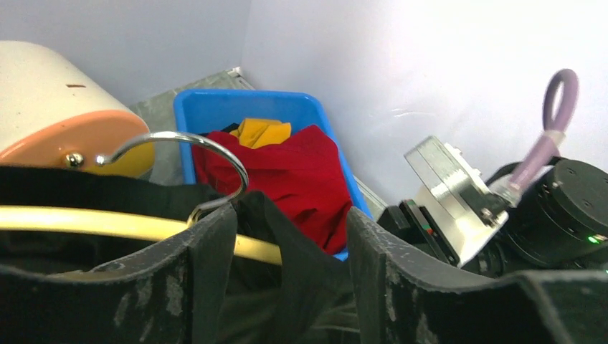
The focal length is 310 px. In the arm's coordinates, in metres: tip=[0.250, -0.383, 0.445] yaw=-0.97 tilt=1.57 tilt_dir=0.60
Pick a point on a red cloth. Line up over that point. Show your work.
Red cloth: at (294, 168)
Going straight down, the gripper lands at: (269, 248)
Gap right in the image ~ 0.078 m
Gap up in the image ~ 0.268 m
Image right, in the arm's axes = (cos(yaw), sin(yaw)) = (cos(-0.97), sin(-0.97)) = (0.565, -0.825)
Image up, in the arm's axes = (-sin(yaw), cos(yaw)) = (0.825, 0.565)
Move = gap right * image right + gap up * image up = 0.078 * (0.565, -0.825) + 0.268 * (0.825, 0.565) = (0.265, 0.087) m
New position = tip + move = (0.250, -0.383) + (0.265, 0.087) = (0.515, -0.296) m
Distance to move = sqrt(0.265**2 + 0.087**2) = 0.279 m
Already lined up (within 0.02 m)? 0.279 >= 0.02, so no
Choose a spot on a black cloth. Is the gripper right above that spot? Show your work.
Black cloth: at (287, 304)
Going straight down, the gripper lands at: (269, 248)
Gap right in the image ~ 0.011 m
Gap up in the image ~ -0.032 m
Image right, in the arm's axes = (cos(yaw), sin(yaw)) = (cos(-0.97), sin(-0.97)) = (0.565, -0.825)
Image up, in the arm's axes = (-sin(yaw), cos(yaw)) = (0.825, 0.565)
Move = gap right * image right + gap up * image up = 0.011 * (0.565, -0.825) + (-0.032) * (0.825, 0.565) = (-0.020, -0.027) m
New position = tip + move = (0.250, -0.383) + (-0.020, -0.027) = (0.230, -0.410) m
Distance to move = sqrt((-0.020)**2 + (-0.027)**2) = 0.034 m
Lined up (within 0.02 m)? 0.034 >= 0.02, so no
